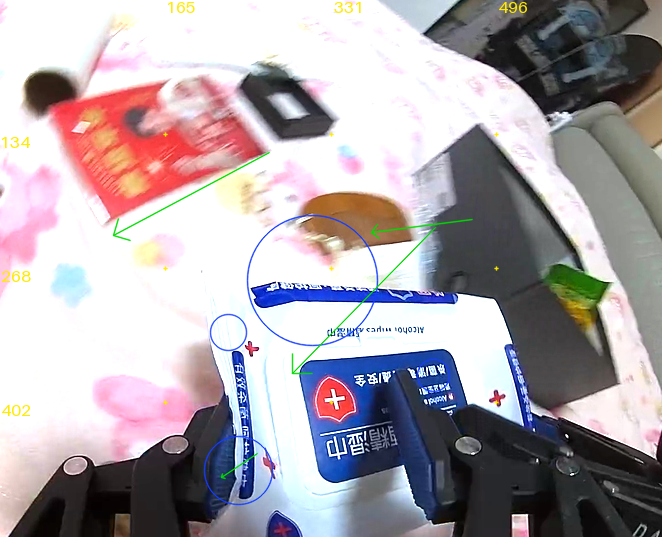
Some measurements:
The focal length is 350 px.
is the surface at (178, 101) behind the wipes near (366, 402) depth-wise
Yes.
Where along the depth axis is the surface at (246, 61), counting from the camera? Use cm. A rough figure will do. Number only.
29
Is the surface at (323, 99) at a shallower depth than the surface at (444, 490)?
No.
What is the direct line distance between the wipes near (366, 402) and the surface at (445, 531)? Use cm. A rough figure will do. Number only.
16
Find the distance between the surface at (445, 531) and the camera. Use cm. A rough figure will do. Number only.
18
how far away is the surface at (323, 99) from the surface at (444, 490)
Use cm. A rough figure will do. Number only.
37
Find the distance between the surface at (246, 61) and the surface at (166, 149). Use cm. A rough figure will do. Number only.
17
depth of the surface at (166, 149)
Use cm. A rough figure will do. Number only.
19
